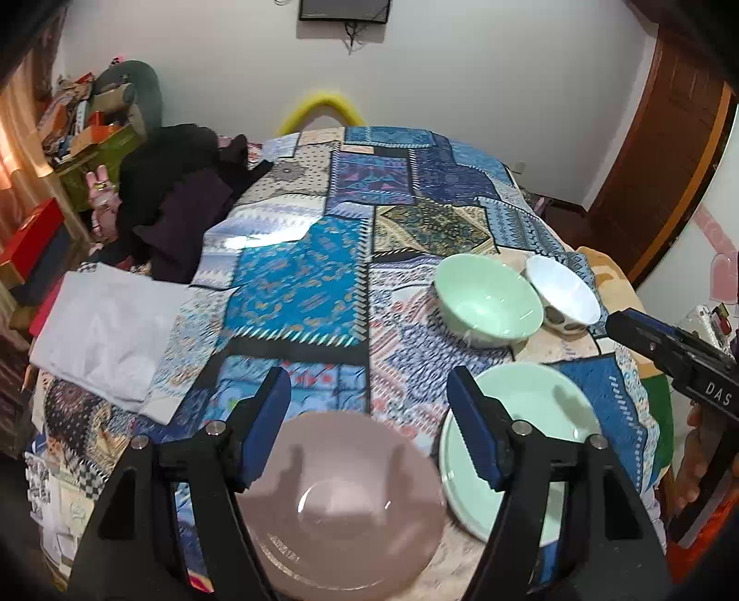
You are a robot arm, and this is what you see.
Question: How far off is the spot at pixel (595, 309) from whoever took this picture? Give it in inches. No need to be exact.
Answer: That's 13 in.

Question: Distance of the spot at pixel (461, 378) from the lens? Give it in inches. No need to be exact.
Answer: Roughly 4 in.

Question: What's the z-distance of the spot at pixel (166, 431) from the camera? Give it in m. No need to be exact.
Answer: The spot at pixel (166, 431) sits about 0.22 m away.

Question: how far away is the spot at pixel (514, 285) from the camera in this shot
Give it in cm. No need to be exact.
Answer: That's 35 cm.

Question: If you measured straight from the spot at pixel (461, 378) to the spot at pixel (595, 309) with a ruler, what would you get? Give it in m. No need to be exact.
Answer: About 0.38 m, straight-line.

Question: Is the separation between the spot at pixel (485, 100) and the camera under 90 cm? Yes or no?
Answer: No

